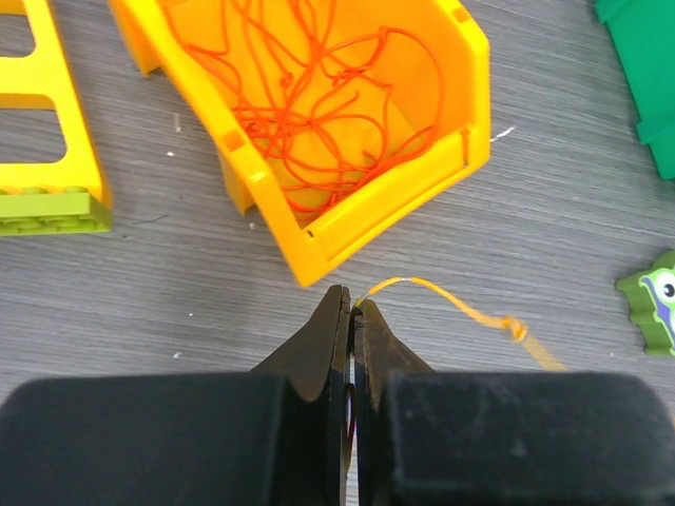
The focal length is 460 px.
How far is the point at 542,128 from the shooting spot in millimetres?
281

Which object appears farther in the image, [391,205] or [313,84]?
[313,84]

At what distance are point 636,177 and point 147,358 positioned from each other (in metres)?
0.308

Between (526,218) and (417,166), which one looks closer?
(417,166)

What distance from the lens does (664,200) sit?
28.6cm

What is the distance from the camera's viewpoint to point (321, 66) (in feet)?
0.849

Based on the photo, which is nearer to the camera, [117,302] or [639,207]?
[117,302]

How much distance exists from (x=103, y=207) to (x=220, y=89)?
0.280 ft

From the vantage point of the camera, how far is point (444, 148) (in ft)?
0.709

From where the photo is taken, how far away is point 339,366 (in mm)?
89

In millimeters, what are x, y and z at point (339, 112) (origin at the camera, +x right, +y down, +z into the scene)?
(1, -79, 256)

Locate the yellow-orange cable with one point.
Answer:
(515,330)

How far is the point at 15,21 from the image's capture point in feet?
0.779

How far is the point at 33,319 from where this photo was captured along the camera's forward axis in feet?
0.701

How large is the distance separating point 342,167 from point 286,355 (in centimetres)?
17.1

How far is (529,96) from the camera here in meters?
0.284

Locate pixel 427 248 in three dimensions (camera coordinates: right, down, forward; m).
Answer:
(0.050, -0.003, 0.252)

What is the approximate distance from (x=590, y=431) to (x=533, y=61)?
313mm
